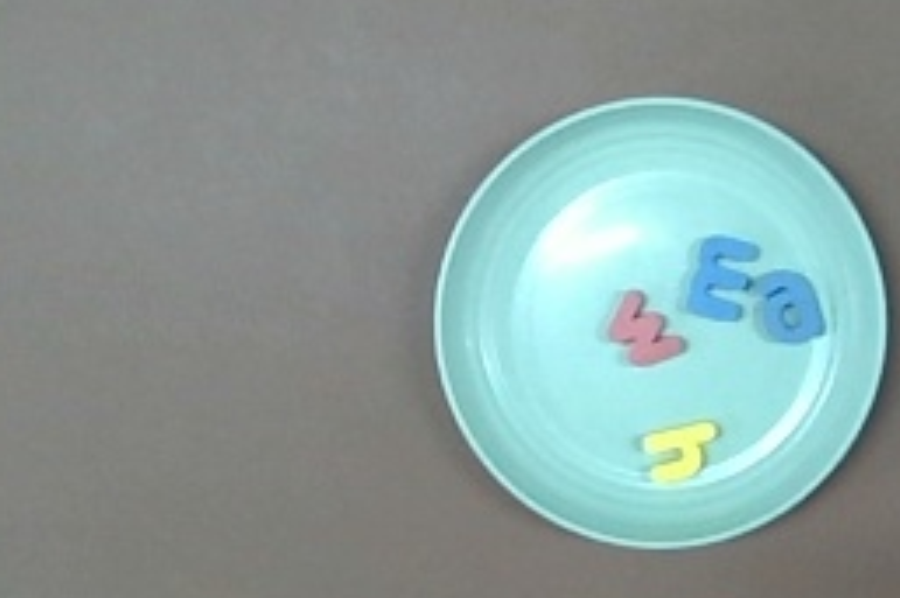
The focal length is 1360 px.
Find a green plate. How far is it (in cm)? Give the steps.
Pixel: (660, 285)
Endpoints: (435, 323), (884, 323)
Apparent size = 884 − 435 = 449 px
Real size ≈ 19.9 cm
Depth = focal length × real size ÷ apparent size = 1360 × 19.9 ÷ 449 = 60.3 cm
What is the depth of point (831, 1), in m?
0.605
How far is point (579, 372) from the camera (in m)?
0.627
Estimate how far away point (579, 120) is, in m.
0.596
